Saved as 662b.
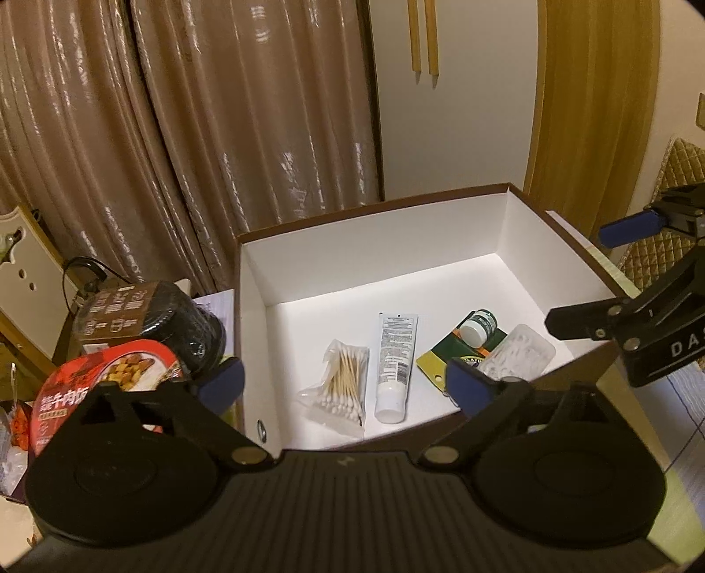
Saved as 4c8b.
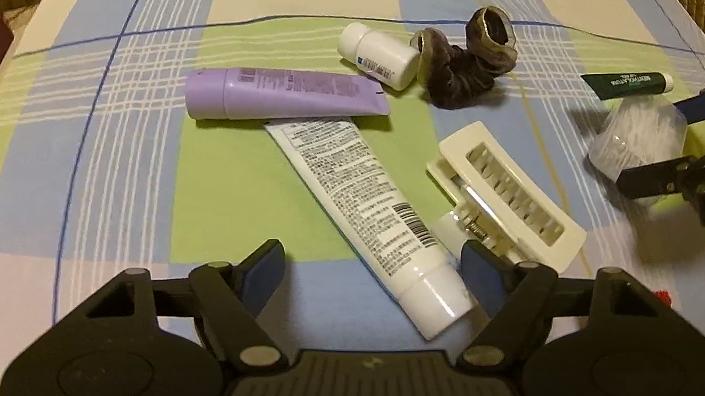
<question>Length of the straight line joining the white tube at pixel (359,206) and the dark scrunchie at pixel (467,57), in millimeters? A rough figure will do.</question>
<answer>Roughly 111 mm.</answer>
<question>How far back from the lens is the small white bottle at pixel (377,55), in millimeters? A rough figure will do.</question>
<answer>Roughly 218 mm.</answer>
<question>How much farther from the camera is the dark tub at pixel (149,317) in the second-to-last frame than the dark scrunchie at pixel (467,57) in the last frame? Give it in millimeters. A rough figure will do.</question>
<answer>84 mm.</answer>
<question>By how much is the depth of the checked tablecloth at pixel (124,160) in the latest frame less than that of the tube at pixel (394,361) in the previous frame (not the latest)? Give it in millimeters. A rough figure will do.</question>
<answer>133 mm.</answer>
